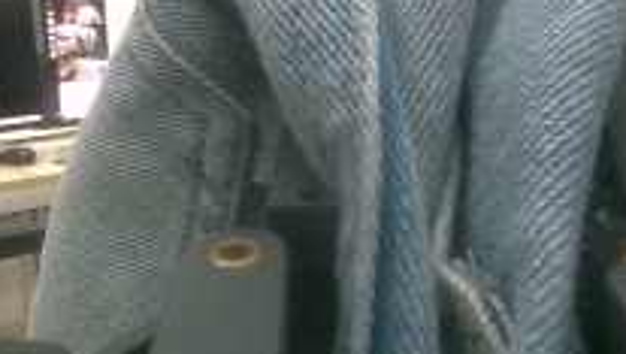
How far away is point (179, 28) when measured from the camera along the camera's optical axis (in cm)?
9.4

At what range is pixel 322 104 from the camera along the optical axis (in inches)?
3.07

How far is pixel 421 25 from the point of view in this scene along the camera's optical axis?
0.080 metres

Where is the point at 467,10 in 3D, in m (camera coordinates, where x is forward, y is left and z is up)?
(0.081, -0.020, 0.021)

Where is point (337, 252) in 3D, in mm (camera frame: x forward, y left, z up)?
(81, -3, -9)

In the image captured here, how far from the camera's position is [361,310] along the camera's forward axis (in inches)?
2.99

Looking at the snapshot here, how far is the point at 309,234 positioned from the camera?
8.0cm

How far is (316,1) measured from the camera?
0.077m

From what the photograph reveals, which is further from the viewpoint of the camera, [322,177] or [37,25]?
[37,25]

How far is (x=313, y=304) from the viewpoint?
82mm

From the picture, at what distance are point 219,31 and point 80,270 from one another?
0.142 feet

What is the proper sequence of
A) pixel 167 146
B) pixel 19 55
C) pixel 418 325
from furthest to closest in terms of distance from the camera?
pixel 19 55 → pixel 167 146 → pixel 418 325

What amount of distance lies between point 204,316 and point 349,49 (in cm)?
3.4

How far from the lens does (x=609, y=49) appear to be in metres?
0.075

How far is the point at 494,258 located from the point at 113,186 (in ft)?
0.191

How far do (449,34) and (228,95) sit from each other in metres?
0.033

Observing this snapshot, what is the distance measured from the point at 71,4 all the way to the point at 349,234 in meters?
1.685

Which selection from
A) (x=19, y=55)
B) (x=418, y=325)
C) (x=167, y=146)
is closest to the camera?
(x=418, y=325)

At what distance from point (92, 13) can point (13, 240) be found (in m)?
0.798

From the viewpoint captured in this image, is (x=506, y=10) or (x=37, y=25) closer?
(x=506, y=10)

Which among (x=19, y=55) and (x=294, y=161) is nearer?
(x=294, y=161)

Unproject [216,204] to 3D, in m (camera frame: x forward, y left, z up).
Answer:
(0.097, 0.014, -0.004)

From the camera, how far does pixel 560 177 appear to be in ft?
0.240
